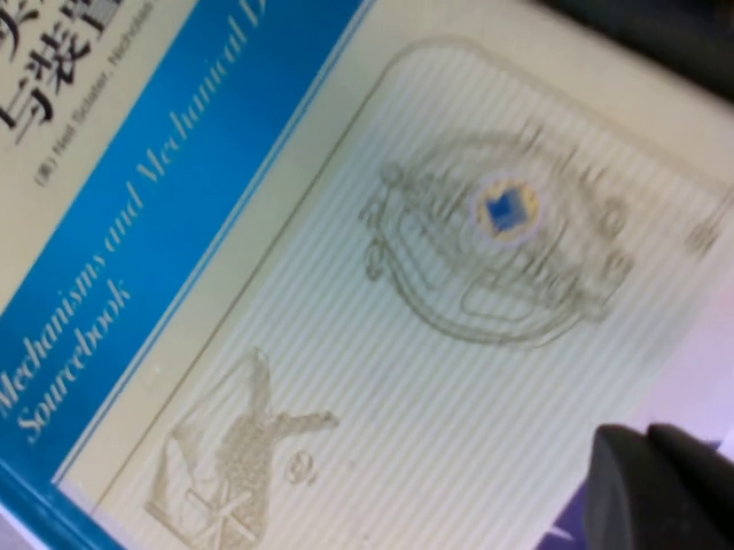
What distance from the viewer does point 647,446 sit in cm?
10.5

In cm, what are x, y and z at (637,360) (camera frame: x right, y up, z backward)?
(6.4, -1.7, -16.5)

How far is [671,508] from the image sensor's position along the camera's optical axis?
8.7cm

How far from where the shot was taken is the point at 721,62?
15.8 centimetres

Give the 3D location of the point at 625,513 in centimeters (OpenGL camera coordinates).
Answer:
(3.4, -2.9, -9.0)

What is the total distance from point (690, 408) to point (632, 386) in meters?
0.01

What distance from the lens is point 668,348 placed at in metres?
0.16

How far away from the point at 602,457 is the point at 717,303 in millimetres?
71

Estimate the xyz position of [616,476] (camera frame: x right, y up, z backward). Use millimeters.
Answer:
(36, -27, -101)

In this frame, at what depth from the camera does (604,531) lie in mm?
108

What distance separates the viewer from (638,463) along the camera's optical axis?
0.10m

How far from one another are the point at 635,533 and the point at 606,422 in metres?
0.09

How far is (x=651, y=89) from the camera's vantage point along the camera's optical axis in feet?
0.56

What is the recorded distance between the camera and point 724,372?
0.16m

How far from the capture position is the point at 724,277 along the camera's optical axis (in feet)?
0.53
